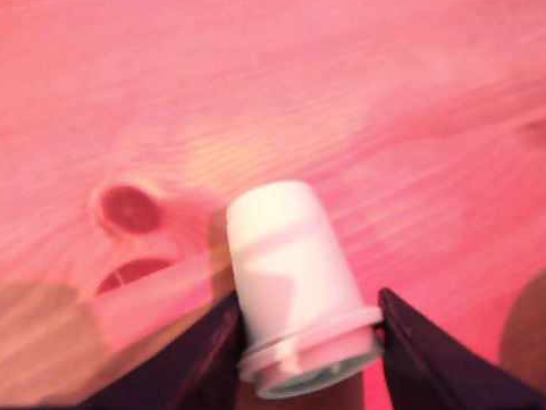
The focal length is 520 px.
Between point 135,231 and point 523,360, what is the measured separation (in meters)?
0.117

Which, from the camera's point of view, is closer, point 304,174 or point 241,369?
point 241,369

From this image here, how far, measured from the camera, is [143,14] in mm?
159

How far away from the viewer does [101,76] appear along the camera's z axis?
15.0 centimetres

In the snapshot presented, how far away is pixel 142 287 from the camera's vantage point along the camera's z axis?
0.135m

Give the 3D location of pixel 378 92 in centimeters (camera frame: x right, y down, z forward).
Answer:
(3.5, -3.7, 17.0)

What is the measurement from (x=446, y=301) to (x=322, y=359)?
63mm

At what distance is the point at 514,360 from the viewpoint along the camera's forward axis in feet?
0.494

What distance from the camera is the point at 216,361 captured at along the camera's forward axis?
0.344 ft

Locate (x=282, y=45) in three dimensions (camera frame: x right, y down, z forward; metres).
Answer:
(0.003, -0.052, 0.167)

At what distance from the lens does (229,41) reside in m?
0.163

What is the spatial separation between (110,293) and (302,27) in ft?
0.340

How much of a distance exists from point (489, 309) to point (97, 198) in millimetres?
117

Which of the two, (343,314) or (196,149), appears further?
(196,149)

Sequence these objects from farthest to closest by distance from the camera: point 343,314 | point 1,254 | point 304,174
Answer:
point 304,174, point 1,254, point 343,314

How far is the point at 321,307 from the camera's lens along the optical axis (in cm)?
10.8

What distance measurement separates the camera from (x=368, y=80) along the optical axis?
0.170 m

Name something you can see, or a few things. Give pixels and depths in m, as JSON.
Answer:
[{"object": "capsule", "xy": [296, 292], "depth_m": 0.110}]
